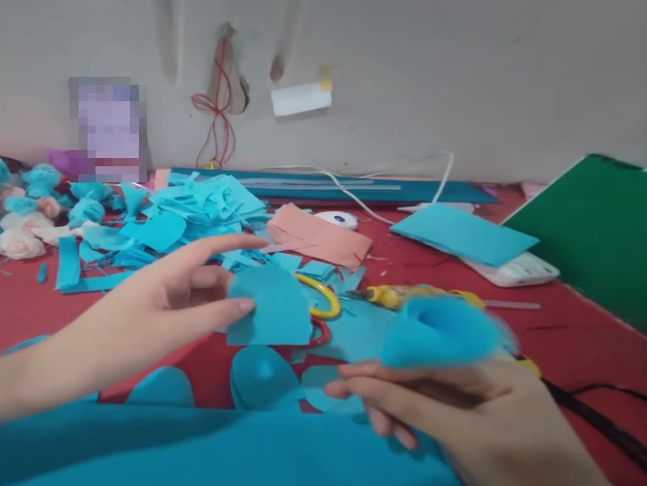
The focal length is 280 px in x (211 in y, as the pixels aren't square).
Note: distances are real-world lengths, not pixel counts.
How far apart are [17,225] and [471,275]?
0.50m

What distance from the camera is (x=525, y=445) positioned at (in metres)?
0.14

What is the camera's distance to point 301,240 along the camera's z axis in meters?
0.35

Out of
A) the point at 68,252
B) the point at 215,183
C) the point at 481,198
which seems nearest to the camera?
the point at 68,252

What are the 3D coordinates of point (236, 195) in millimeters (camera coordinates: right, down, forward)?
(-109, -82, 358)

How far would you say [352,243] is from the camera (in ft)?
1.20

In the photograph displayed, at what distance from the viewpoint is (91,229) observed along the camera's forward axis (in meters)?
0.24

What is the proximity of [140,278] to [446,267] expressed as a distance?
1.191 ft

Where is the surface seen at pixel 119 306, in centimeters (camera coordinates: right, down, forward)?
(-8.4, 3.6, 9.9)

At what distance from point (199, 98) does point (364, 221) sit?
1.025ft

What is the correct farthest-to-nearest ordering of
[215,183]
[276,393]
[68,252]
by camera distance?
[215,183] → [68,252] → [276,393]

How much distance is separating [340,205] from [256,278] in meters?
0.34

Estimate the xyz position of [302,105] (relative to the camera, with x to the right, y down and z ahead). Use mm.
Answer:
(-31, -237, 396)

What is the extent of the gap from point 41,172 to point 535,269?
55.4 cm

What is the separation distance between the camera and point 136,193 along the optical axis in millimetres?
309

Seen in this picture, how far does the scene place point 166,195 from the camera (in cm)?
31.7

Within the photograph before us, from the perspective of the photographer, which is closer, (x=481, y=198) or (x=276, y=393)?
(x=276, y=393)

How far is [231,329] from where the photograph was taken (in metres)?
0.14

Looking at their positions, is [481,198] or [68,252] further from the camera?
[481,198]

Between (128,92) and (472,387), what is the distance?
48.9 centimetres

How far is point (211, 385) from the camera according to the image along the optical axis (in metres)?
0.18

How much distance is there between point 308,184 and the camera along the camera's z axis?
45.8cm
